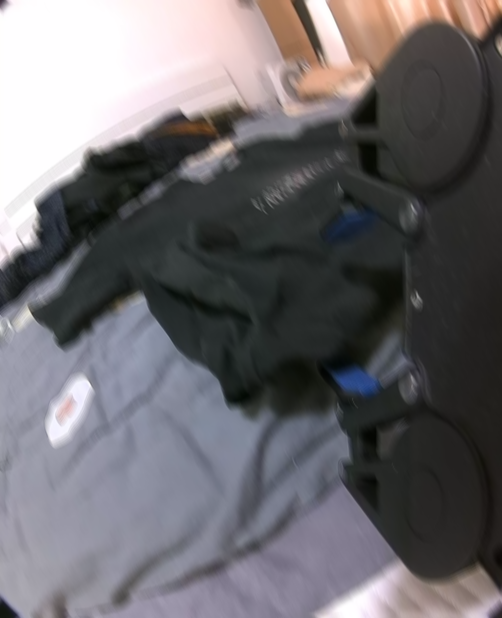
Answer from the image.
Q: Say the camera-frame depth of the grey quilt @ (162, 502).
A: 12 cm
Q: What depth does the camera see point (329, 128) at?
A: 50 cm
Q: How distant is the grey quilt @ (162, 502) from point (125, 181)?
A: 78 cm
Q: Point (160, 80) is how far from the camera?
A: 136 cm
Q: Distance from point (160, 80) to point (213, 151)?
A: 112 cm
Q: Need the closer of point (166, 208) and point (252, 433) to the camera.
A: Point (252, 433)
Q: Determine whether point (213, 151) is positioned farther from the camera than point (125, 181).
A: Yep
